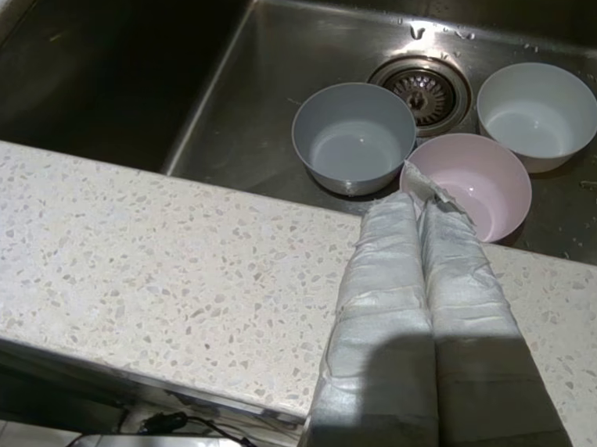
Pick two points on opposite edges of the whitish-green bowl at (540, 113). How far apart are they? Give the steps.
Physical size ≈ 12.0 cm
Endpoints: (494, 72), (581, 149)
Apparent size = √((581 - 494)² + (149 - 72)²) = 116 px
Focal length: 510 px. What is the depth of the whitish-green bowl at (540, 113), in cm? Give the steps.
Depth = focal length × physical size / apparent size = 510 × 12.0 / 116 = 52.8 cm
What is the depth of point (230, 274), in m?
0.222
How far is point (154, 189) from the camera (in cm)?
24.3
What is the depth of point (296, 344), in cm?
21.1
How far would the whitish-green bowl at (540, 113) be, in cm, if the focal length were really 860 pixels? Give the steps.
Depth = focal length × physical size / apparent size = 860 × 12.0 / 116 = 89.0 cm
